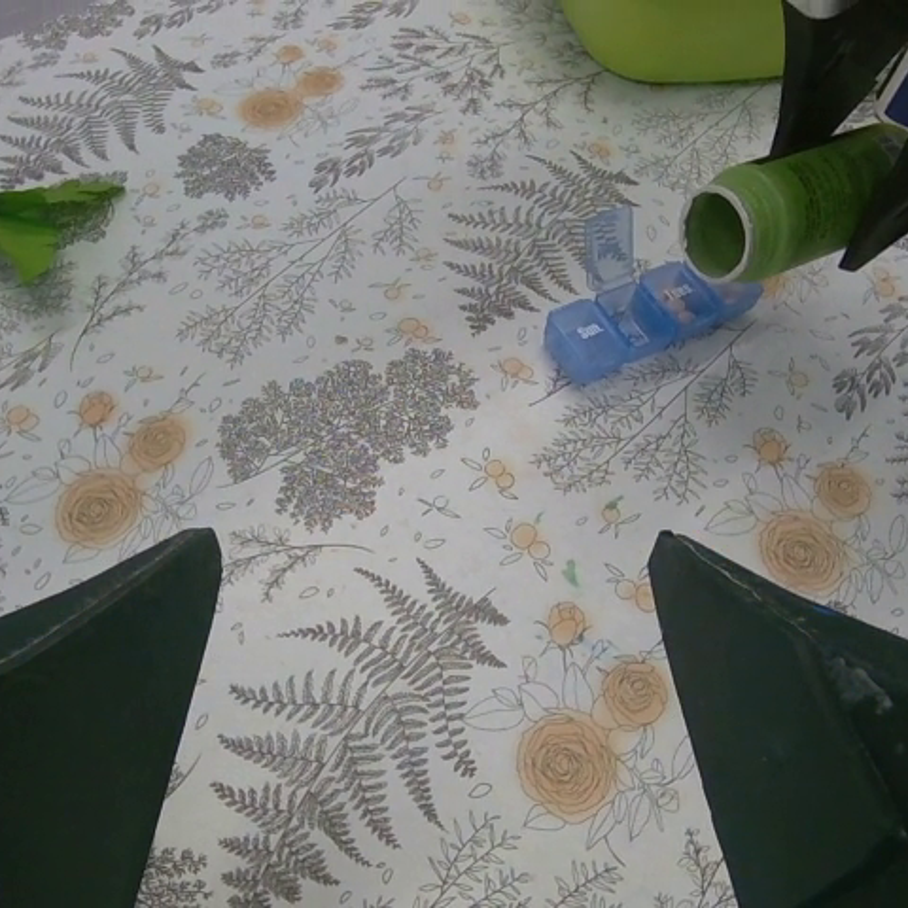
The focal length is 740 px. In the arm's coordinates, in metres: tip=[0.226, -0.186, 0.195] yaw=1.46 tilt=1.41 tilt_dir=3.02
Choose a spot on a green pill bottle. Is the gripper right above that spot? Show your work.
Green pill bottle: pixel (767, 218)
Where the gripper would land: (425, 724)
Offset right in the image: about 0.131 m
Offset up in the image: about 0.172 m
Image right, in the arm's axes = (cos(yaw), sin(yaw)) = (cos(1.46), sin(1.46)) = (0.111, 0.994)
Image up, in the arm's axes = (-sin(yaw), cos(yaw)) = (-0.994, 0.111)
Move = offset right * image right + offset up * image up = 0.131 * (0.111, 0.994) + 0.172 * (-0.994, 0.111) = (-0.156, 0.149) m
Target = tip + move = (0.226, -0.186) + (-0.156, 0.149) = (0.070, -0.037) m
Length of the move = sqrt((-0.156)^2 + 0.149^2) = 0.216 m
Lined up (within 0.02 m)? 0.216 >= 0.02, so no
